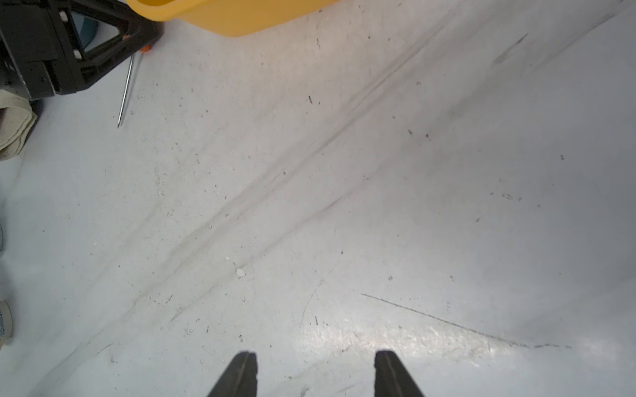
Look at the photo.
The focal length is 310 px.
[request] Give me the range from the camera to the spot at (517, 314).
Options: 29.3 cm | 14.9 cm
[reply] 14.9 cm
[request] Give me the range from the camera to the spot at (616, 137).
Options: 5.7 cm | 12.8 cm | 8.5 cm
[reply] 12.8 cm
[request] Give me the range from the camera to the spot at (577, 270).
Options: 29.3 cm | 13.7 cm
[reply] 13.7 cm
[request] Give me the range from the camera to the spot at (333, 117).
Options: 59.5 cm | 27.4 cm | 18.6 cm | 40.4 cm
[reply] 18.6 cm
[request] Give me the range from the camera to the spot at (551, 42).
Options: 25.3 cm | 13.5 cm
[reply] 13.5 cm
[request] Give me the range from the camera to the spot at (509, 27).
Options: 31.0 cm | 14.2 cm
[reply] 14.2 cm
